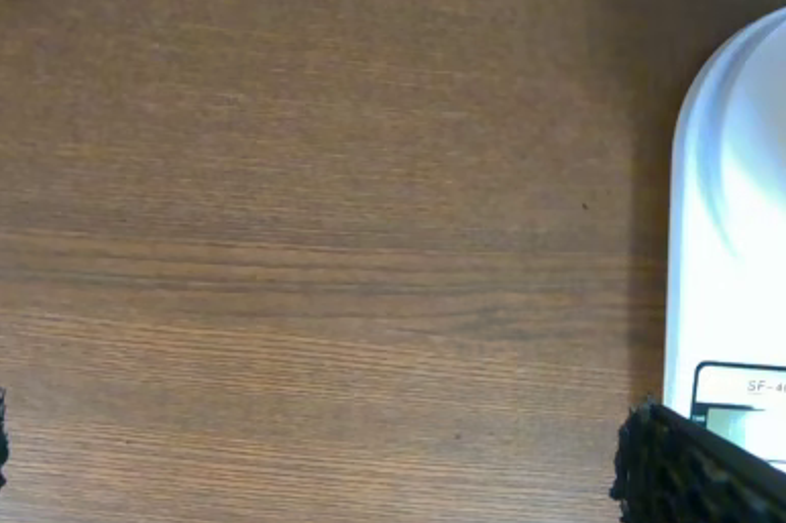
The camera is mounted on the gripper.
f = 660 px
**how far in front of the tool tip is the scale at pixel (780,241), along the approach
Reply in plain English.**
Close to 15.7 cm.

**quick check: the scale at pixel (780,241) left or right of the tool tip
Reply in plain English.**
Right for the scale at pixel (780,241).

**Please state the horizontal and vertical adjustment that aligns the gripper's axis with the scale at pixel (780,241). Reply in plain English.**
It's 18.2 cm right and 5.7 cm down.

